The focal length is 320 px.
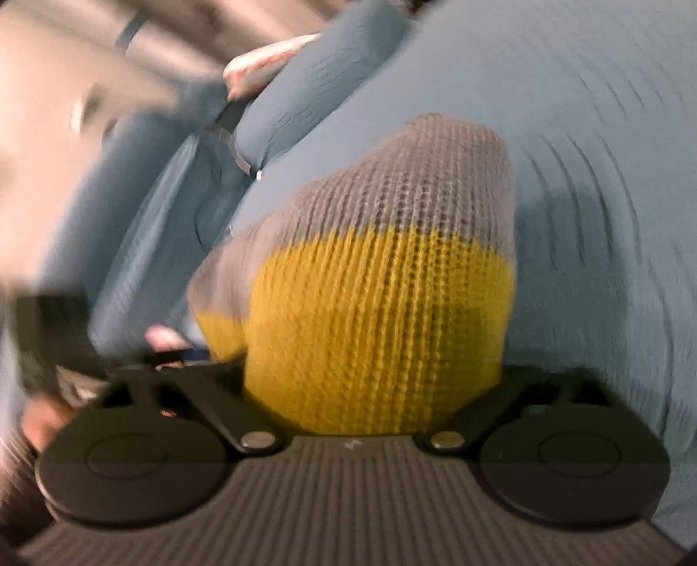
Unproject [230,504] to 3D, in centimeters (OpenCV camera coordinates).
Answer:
(-2.0, 3.7, 4.0)

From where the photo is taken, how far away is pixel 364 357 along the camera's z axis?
6.7 cm

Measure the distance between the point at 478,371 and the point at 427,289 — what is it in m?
0.023

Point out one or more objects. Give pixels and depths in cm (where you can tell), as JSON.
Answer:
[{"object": "sweater", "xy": [384, 305], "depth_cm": 6.8}, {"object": "pink cloth", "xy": [262, 70]}]

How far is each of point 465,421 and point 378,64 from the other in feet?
2.127

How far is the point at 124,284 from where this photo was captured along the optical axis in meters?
0.835

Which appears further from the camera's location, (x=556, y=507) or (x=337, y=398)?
(x=337, y=398)

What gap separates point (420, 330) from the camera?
67 mm

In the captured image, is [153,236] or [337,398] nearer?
[337,398]

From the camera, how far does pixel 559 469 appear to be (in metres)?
0.042

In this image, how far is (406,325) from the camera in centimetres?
6.7

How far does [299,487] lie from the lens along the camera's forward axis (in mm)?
45

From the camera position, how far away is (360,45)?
0.531 m

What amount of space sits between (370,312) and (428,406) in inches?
0.98

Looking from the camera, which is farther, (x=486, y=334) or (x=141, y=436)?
(x=486, y=334)

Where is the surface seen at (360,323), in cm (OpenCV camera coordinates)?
(0.2, 1.0, 6.8)

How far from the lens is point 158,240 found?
0.870m

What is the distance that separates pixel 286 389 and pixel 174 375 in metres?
0.037
